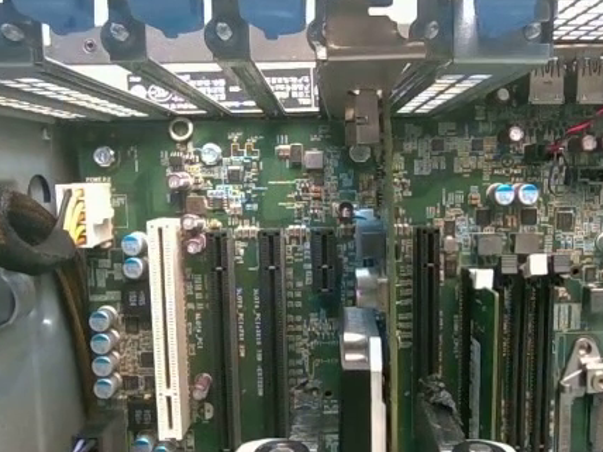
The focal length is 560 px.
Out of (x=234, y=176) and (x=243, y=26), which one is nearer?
(x=243, y=26)

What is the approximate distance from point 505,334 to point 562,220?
5.2 centimetres

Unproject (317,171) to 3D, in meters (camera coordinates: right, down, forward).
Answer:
(0.007, -0.022, 0.221)

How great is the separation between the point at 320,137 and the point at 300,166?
0.014m

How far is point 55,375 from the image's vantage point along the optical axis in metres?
0.216

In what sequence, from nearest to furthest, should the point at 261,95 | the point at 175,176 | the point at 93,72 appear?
the point at 93,72
the point at 261,95
the point at 175,176

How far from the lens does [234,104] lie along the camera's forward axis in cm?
20.1

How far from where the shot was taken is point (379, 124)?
0.162 m

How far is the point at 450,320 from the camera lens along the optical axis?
223mm

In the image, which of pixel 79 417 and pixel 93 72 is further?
pixel 79 417

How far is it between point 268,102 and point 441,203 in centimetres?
8.3

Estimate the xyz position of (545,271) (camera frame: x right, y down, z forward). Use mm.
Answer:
(92, 17, 202)

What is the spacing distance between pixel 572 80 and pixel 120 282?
0.627ft

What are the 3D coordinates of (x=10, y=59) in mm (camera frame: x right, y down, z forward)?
(-57, -33, 113)

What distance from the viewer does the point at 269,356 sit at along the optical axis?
0.745ft

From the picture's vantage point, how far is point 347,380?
15.5 cm

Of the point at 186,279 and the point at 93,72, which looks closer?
the point at 93,72

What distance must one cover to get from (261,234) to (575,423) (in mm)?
154

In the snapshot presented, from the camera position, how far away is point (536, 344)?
0.220 metres

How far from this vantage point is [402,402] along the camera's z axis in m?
0.226

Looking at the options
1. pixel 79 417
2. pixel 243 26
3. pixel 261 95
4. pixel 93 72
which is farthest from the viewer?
pixel 79 417

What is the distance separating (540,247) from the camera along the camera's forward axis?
0.716ft
